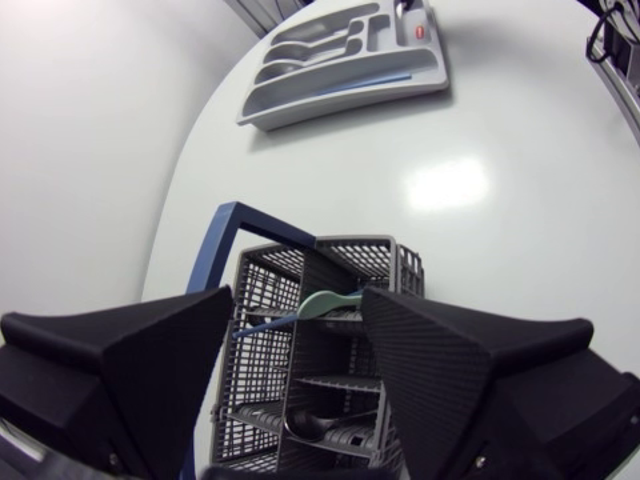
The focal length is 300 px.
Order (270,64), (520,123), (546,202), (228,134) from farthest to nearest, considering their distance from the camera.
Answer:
1. (228,134)
2. (270,64)
3. (520,123)
4. (546,202)

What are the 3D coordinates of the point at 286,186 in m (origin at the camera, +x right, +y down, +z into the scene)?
(-0.051, -0.082, 0.453)

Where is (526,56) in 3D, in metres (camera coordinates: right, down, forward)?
(0.312, -0.258, 0.306)

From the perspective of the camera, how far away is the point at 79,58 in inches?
17.10

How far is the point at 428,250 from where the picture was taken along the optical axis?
12.28 inches

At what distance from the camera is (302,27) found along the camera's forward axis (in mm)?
542

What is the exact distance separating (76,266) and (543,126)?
79.4 cm

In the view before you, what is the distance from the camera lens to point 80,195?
46.9 cm

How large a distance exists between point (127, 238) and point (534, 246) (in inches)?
27.96

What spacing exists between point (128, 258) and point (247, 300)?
44.7 centimetres

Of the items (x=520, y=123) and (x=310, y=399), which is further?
(x=520, y=123)

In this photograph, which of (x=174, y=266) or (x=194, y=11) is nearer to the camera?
(x=174, y=266)

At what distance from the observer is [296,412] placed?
20.2cm

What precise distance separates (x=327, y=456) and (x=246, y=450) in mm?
83

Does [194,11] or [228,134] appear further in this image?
[194,11]

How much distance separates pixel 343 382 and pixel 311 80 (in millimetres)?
461

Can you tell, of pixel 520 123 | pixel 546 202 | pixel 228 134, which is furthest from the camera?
pixel 228 134

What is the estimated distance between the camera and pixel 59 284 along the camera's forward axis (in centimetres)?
41.2

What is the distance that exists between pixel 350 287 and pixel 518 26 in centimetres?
49.6

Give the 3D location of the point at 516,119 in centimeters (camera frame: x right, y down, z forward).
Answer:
(24.9, -14.3, 29.7)

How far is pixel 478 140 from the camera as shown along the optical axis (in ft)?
1.045

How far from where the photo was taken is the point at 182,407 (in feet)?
0.213

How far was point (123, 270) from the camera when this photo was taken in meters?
0.548
